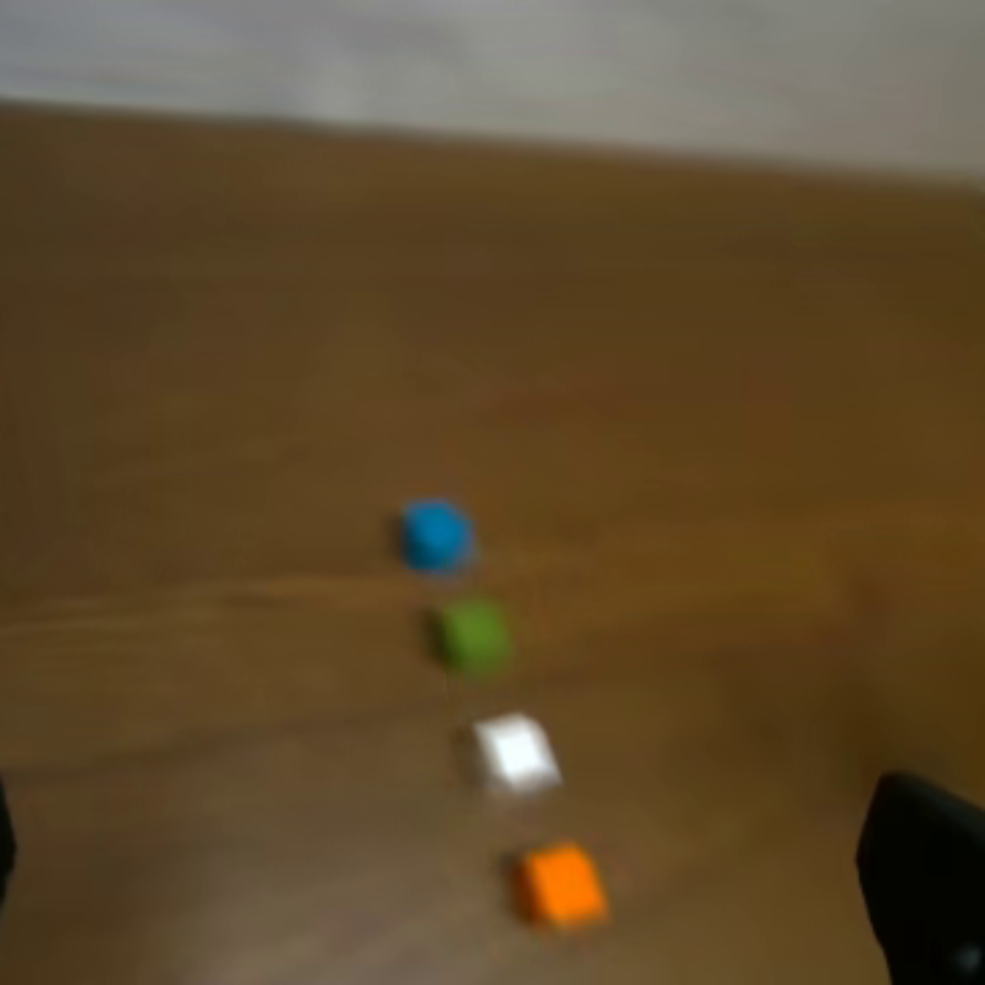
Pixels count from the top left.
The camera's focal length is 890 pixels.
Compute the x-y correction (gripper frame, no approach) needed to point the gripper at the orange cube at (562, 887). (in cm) Go 4.7 cm right and 25.1 cm down.
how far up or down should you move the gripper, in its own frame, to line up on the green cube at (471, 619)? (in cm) In the end effector's frame, the vertical correction needed to align with the green cube at (471, 619) is 17.6 cm down.
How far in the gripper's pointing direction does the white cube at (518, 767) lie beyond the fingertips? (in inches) It's 9.4 in.
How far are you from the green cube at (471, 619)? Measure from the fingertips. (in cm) I estimate 34.2 cm.
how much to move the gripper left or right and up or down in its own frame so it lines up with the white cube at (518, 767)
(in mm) It's 28 mm right and 220 mm down in the gripper's frame.
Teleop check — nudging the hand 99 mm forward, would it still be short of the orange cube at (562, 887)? Yes
